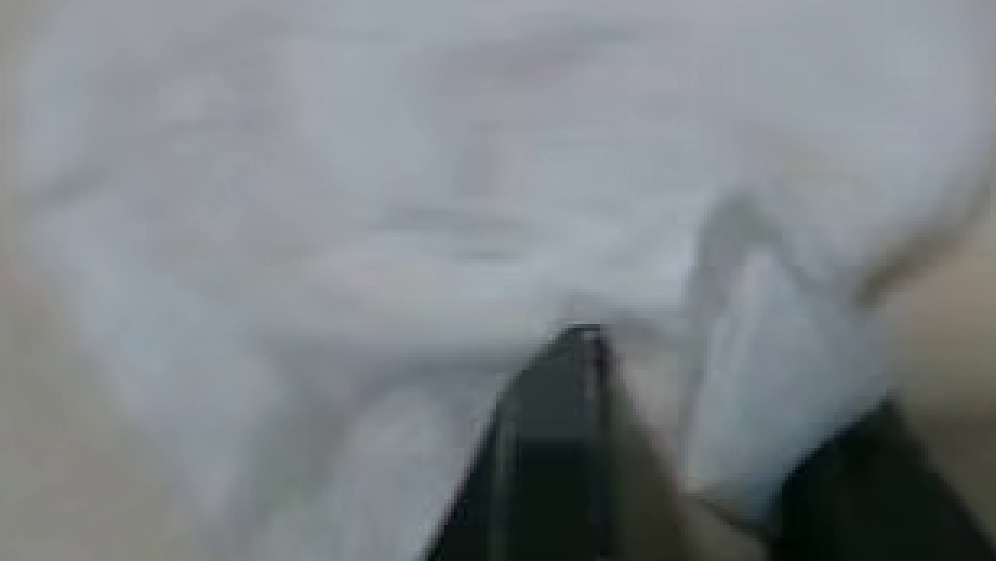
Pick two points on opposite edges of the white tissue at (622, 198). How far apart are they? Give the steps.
Real span ≈ 8.2 cm
Edge pixels: (73, 323), (993, 114)
Span in pixels = √((993 − 73)² + (323 − 114)²) = 943 px
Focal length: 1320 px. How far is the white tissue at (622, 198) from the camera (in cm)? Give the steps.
Distance from the camera = focal length × real span / span in pixels = 1320 × 8.2 / 943 = 11.5 cm
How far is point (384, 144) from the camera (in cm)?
11.9
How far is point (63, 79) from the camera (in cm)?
13.3
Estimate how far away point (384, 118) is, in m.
0.121
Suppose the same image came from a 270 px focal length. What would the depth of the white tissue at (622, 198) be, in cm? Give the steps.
Distance from the camera = focal length × real span / span in pixels = 270 × 8.2 / 943 = 2.3 cm
